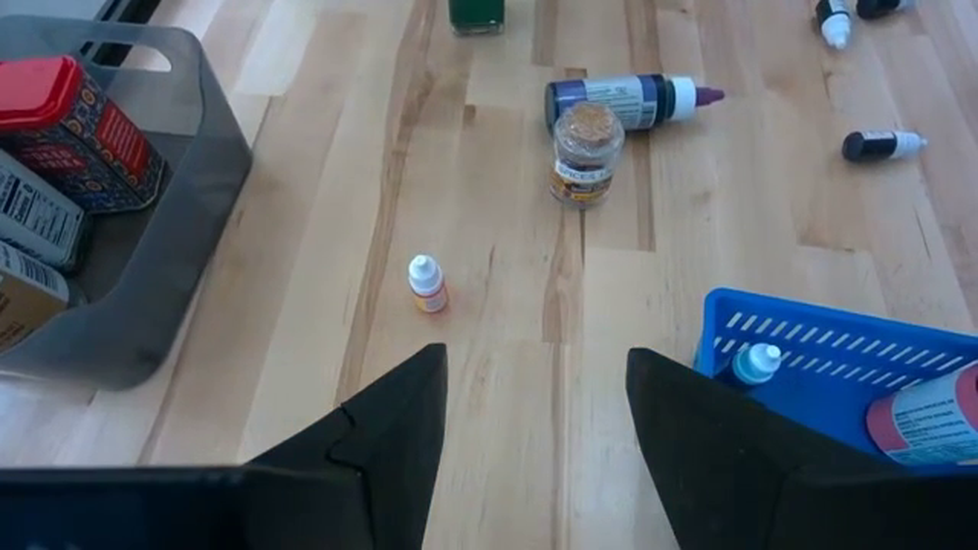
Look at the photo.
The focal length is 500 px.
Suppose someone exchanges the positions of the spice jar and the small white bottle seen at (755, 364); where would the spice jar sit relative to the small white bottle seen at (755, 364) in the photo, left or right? right
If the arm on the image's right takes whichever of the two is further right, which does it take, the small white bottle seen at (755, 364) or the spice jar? the small white bottle
